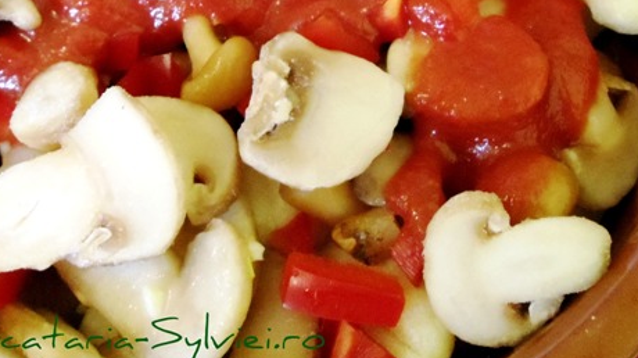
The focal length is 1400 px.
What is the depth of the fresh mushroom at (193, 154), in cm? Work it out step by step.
Endpoints: (147, 96), (204, 225)
Actual size ≈ 3.3 cm
Size in the image = √((204 - 147)² + (225 - 96)²) = 141 px
Distance = focal length · actual size / size in the image = 1400 · 3.3 / 141 = 32.8 cm
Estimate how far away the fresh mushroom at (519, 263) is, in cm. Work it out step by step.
Endpoints: (422, 266), (608, 266)
Actual size ≈ 4.0 cm
Size in the image = 608 - 422 = 186 px
Distance = focal length · actual size / size in the image = 1400 · 4.0 / 186 = 30.1 cm
